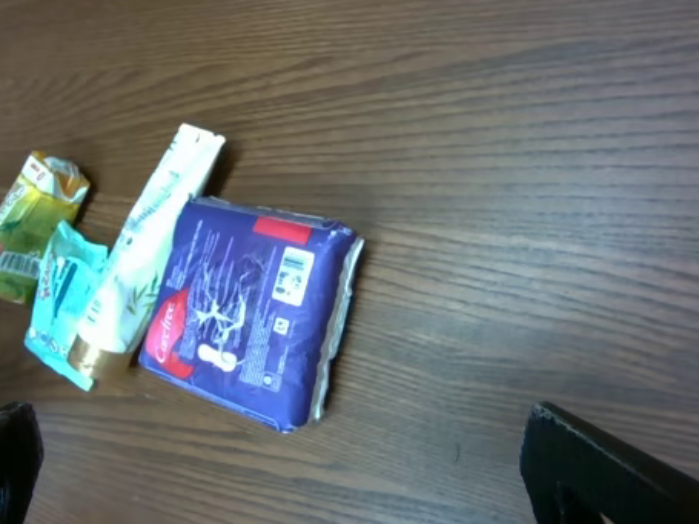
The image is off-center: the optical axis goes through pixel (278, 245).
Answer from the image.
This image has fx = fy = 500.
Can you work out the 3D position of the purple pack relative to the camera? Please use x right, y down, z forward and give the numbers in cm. (-1.5, 3.4, 30.7)
